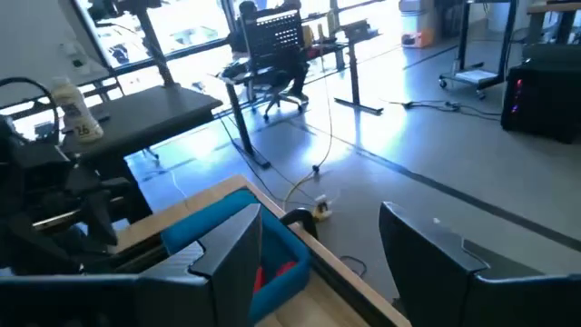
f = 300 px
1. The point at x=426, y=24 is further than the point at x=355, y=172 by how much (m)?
Roughly 2.25m.
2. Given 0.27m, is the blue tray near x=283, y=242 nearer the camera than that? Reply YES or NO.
NO.
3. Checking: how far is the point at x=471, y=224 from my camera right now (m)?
Roughly 1.65m.
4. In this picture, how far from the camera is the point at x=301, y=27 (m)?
Roughly 2.22m.
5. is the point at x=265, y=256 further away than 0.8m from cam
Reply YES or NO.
NO.
